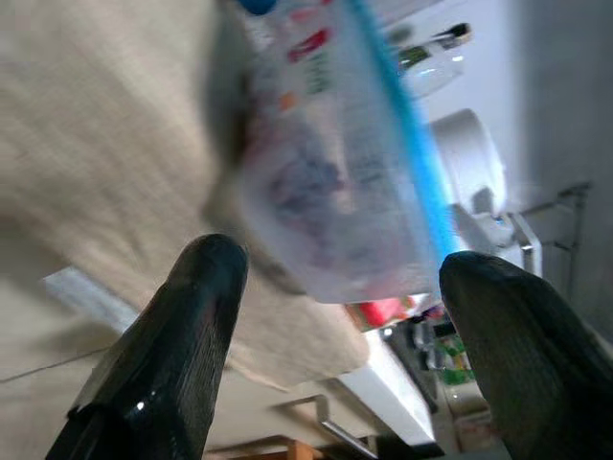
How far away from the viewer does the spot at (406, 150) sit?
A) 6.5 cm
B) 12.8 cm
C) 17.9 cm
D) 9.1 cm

B

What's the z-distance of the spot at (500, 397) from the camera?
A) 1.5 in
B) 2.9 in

B

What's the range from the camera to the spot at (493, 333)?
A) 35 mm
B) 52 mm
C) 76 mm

C

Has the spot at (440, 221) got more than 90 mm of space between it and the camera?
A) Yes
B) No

A

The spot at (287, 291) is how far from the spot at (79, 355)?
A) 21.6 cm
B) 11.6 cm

A

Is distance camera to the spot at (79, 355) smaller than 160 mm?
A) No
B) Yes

A

